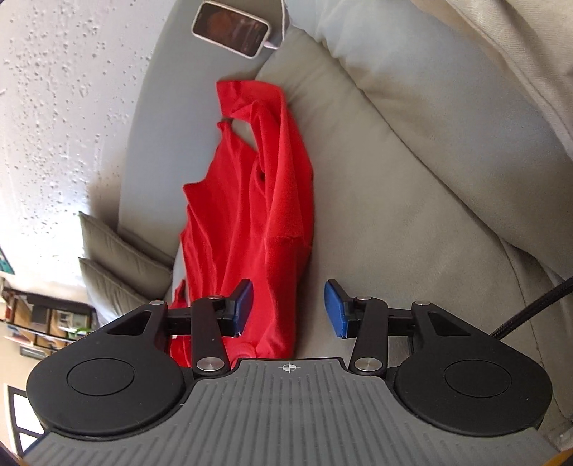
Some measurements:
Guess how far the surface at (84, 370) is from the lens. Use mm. approximately 42 mm
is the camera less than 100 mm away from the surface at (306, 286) no
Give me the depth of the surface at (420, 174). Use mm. approximately 144 mm
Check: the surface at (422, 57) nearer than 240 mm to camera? yes
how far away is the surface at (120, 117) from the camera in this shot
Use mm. approximately 634 mm
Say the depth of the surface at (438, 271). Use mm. approximately 118 mm
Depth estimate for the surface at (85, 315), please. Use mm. approximately 1481 mm
